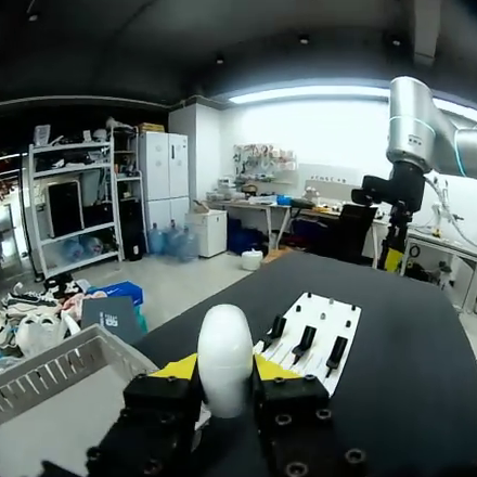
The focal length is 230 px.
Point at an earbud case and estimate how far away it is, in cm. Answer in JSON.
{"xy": [224, 360], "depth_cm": 8.2}
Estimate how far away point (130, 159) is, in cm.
299.1
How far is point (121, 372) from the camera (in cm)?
30.3
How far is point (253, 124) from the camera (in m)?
3.282
